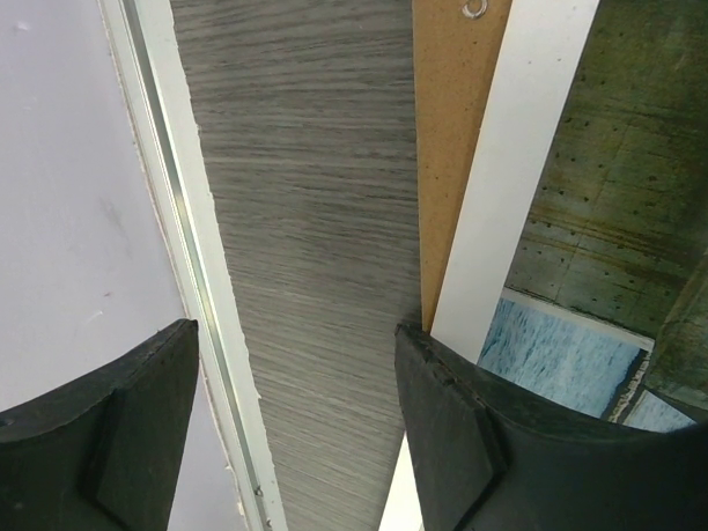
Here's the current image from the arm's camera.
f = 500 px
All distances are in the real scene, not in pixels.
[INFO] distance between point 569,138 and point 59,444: 103 millimeters.
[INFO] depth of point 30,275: 203 millimeters.
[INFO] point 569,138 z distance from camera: 103 millimeters.
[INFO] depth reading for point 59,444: 62 millimeters.
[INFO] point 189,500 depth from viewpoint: 311 millimeters.
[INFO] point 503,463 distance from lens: 73 millimeters.
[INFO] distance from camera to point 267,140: 142 millimeters.
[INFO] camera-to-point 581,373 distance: 127 millimeters.
